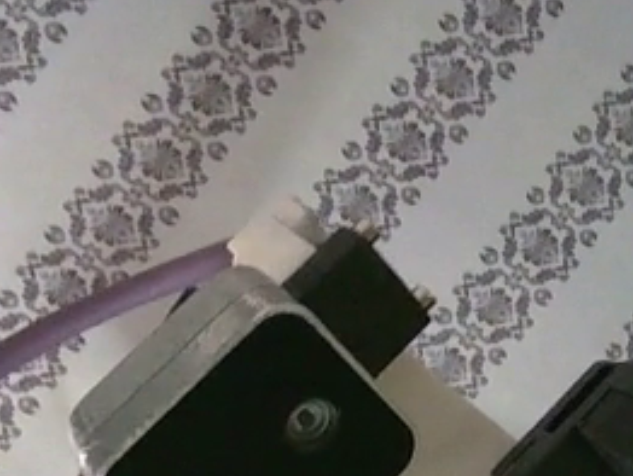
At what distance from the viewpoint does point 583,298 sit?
0.746m

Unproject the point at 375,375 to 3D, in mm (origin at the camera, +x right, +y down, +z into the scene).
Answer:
(10, 24, 164)

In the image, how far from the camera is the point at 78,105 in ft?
2.326

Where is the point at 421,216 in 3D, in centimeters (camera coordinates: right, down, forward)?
(8.2, -1.6, 73.1)

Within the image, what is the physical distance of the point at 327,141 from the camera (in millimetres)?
720

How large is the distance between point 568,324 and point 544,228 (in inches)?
3.25

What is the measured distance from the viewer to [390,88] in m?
0.715

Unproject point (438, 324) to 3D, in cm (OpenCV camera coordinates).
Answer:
(9.7, 6.9, 74.4)

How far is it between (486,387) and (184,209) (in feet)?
0.896

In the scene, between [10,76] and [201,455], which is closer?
[201,455]

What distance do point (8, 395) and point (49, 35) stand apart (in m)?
0.265

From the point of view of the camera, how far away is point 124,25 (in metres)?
0.701

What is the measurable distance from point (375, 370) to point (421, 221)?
57.3 cm

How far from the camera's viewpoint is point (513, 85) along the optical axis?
0.718 m

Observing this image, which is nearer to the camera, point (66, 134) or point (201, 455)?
point (201, 455)

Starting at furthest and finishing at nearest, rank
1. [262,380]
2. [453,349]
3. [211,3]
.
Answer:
[453,349] > [211,3] > [262,380]

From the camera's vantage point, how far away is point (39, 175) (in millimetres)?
716

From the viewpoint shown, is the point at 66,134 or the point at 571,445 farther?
the point at 66,134

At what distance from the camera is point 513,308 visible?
2.442 ft

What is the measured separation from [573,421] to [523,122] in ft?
1.886

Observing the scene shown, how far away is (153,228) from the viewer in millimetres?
725

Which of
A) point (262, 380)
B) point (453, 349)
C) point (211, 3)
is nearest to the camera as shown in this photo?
point (262, 380)

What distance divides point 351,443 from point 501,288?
595mm
